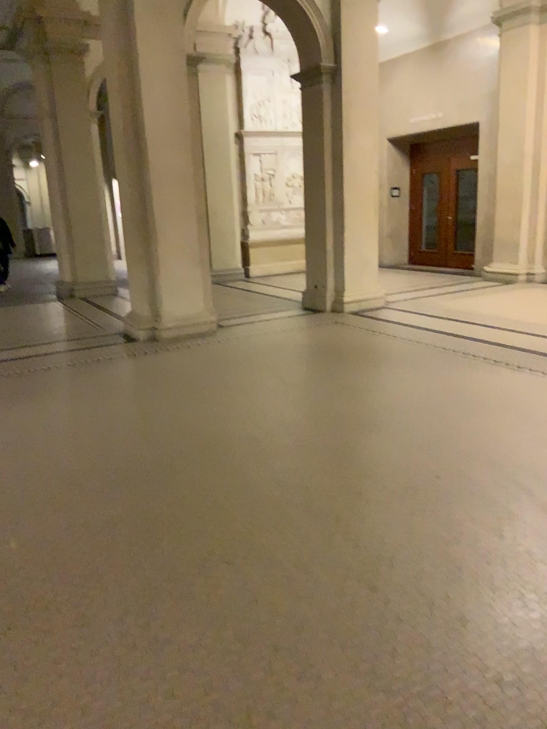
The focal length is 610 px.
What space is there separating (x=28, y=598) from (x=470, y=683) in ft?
5.45

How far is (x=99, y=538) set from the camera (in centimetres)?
280

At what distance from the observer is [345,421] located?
13.6 feet

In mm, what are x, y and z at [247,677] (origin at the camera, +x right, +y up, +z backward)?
(-78, -1027, -1937)

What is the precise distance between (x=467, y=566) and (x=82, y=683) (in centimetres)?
151

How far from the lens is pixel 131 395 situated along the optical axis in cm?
485

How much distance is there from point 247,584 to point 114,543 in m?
0.70

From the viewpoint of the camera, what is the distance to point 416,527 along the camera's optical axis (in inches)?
109

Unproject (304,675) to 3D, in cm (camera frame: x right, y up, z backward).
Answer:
(10, -102, -194)

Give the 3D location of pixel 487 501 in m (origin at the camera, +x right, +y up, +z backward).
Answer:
(1.05, -0.71, -2.97)

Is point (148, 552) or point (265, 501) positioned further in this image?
point (265, 501)

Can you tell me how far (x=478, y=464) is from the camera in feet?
11.1

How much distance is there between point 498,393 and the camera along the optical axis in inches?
180

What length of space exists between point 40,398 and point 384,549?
10.9 feet

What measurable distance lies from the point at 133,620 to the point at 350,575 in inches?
33.7

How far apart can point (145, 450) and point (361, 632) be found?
203cm

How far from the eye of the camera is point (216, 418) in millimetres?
4277

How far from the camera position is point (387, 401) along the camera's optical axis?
4.50m

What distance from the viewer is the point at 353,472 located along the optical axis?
3.35 metres
